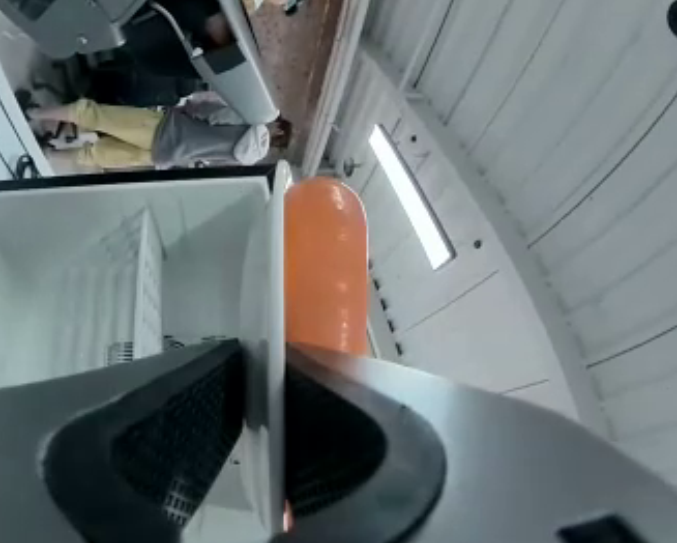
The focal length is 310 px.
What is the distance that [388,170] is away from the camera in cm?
229.9

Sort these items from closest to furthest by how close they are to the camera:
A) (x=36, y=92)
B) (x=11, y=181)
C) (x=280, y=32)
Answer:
1. (x=11, y=181)
2. (x=36, y=92)
3. (x=280, y=32)

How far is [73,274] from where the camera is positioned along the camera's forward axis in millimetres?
405

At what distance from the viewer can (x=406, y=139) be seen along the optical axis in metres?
2.547

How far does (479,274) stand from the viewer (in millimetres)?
2189

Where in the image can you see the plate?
[263, 284]

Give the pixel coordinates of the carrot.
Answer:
(321, 264)

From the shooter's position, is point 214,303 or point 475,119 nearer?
point 214,303

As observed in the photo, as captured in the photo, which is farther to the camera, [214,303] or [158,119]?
[158,119]

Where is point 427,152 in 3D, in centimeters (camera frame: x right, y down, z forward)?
(72.6, -89.0, 236.5)

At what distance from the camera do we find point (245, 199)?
39.2 centimetres

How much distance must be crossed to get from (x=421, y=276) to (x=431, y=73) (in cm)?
164.8

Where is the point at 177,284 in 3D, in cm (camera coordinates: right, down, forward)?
(-25.5, 3.1, 46.5)

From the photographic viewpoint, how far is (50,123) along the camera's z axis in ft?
4.448

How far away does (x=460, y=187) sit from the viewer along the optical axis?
193.3 cm

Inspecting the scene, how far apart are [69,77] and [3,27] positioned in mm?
921

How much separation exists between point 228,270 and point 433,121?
84.92 inches

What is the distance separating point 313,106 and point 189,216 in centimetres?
341.7

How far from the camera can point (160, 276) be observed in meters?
0.432
